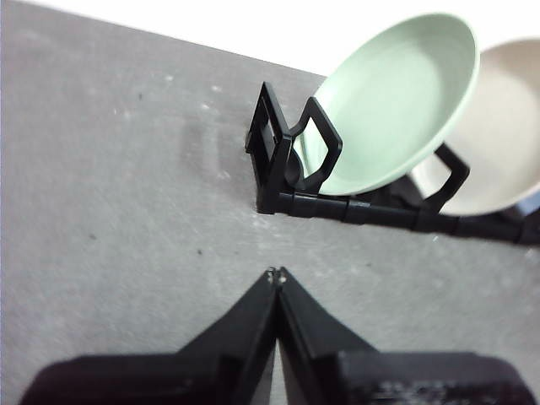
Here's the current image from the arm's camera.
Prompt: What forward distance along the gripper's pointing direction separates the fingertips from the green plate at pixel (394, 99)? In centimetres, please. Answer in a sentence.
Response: Only counting the approach direction, the green plate at pixel (394, 99) is forward of the fingertip plane by 27.8 centimetres.

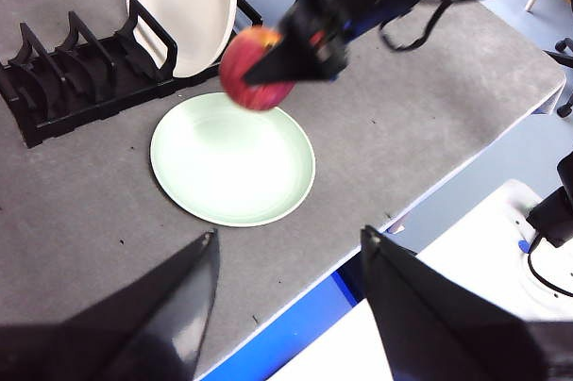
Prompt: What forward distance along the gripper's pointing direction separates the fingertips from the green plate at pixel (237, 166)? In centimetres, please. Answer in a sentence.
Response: Only counting the approach direction, the green plate at pixel (237, 166) is forward of the fingertip plane by 38.0 centimetres.

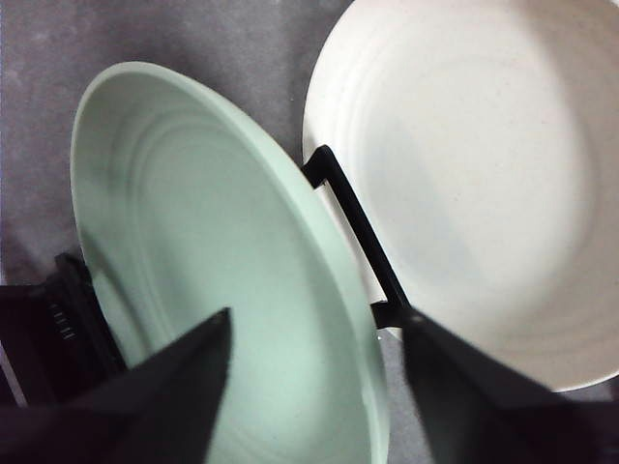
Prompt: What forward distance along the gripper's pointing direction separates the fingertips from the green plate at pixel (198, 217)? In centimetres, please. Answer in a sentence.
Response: Only counting the approach direction, the green plate at pixel (198, 217) is forward of the fingertip plane by 7.4 centimetres.

